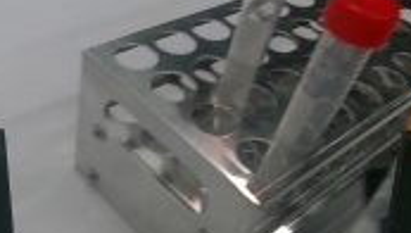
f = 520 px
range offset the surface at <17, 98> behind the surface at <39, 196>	4.9 centimeters
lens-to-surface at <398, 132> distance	26.9 centimeters
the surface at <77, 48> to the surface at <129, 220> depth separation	10.2 centimeters
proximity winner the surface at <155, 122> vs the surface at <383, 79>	the surface at <155, 122>
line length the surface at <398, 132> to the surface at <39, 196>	18.1 centimeters
